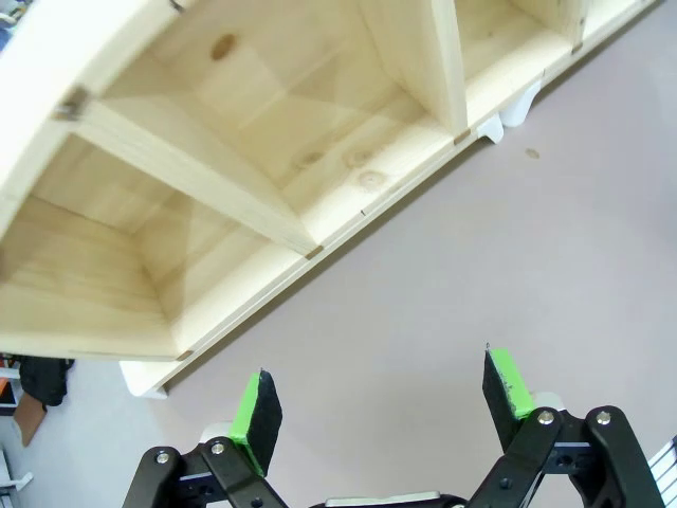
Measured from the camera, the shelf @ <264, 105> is 41.7 centimetres away.
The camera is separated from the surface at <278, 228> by 30.7 centimetres.
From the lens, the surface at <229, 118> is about 40.3 centimetres away.
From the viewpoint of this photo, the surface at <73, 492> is 166.6 centimetres away.
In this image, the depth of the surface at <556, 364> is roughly 32.8 centimetres.
